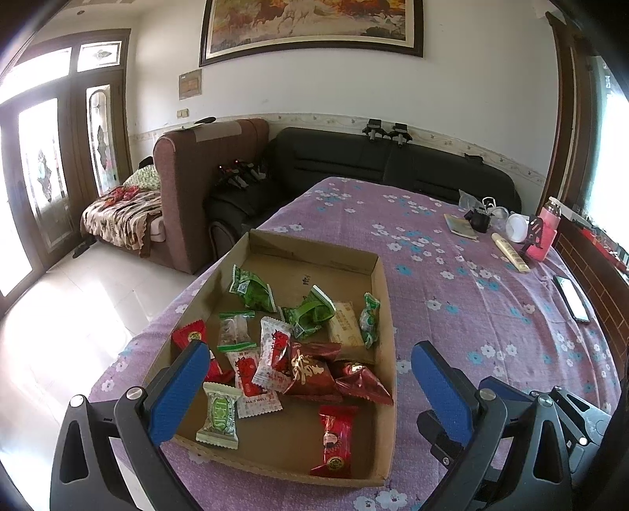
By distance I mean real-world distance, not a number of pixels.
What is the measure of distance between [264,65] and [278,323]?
83.05 inches

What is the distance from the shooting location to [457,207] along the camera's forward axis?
0.669 meters

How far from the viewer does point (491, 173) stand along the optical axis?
1.229 m

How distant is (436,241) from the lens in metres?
0.477

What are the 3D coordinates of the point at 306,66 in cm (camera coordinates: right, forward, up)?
(-3.8, 134.9, 155.6)

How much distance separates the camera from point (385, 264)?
0.397 m

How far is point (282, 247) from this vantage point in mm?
366

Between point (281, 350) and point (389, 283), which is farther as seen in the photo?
point (389, 283)

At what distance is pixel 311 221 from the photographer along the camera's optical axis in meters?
0.491

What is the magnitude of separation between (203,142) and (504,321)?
145.9 cm

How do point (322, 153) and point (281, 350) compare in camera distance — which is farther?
point (322, 153)

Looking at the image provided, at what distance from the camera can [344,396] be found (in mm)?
201

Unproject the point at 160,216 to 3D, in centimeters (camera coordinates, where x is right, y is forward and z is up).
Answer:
(-96.1, 130.5, 34.5)

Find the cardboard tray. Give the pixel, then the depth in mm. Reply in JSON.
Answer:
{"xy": [383, 315], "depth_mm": 268}

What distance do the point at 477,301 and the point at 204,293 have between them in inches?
15.91

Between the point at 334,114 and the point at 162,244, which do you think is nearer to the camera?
the point at 162,244

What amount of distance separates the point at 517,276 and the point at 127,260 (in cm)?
224.9

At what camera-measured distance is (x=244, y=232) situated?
4.280 feet
